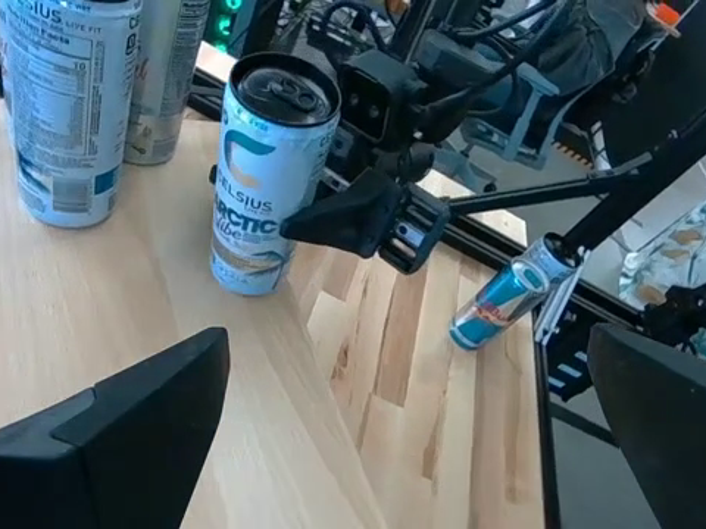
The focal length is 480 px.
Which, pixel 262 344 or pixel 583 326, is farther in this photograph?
pixel 583 326

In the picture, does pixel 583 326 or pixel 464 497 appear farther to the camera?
pixel 583 326

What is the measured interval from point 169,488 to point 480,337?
0.550 m

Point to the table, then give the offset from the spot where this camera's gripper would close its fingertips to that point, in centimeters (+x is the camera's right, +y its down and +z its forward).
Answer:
[390,338], offset (3.3, 6.9, 46.3)

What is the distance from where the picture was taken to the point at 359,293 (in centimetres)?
60.0

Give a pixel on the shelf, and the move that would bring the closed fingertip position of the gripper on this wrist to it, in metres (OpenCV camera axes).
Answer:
(65,338), offset (-0.174, 0.022, 0.159)

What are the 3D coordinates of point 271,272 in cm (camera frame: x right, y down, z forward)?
(-5.3, 0.5, 31.3)

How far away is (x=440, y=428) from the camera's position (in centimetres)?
52.1

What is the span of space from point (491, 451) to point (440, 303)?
0.203 metres

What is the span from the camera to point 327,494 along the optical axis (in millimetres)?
275

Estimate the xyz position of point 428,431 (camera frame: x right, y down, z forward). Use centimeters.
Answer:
(8.2, 18.1, 51.2)

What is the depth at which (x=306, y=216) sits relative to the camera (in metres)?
0.272

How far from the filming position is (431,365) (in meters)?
0.574

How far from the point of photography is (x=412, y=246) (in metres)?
0.327

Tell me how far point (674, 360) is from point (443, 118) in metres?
0.316

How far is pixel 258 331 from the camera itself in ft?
1.073

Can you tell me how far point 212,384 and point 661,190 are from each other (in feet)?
2.211

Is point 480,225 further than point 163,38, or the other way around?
point 480,225

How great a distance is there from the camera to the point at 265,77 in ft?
0.761

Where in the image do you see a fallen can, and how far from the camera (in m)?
(508,294), 0.547 m
